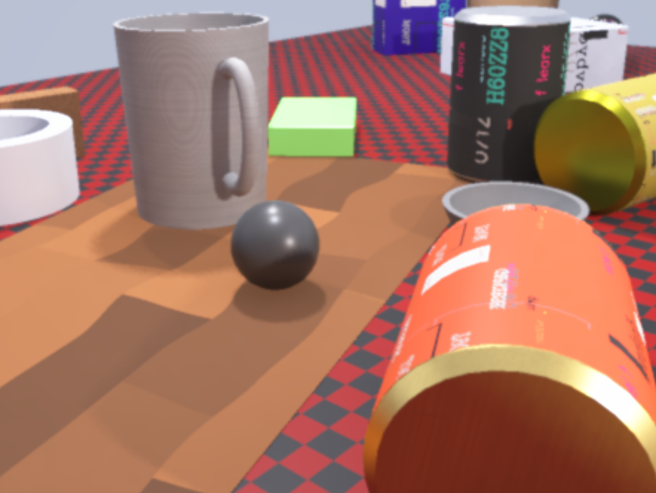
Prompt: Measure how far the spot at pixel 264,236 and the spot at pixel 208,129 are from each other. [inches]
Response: 4.1

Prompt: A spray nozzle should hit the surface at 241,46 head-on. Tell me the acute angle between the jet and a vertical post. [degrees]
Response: 88

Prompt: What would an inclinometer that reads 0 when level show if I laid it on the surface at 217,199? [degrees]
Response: 88

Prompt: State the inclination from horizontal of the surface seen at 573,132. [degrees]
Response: 90

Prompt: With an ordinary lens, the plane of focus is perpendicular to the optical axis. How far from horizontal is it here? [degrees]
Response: 68

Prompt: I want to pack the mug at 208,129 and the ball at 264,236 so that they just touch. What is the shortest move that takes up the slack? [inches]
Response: 1.6

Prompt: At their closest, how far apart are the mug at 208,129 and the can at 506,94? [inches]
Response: 5.1

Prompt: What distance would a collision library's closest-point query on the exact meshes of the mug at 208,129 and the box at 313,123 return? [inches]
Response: 3.0

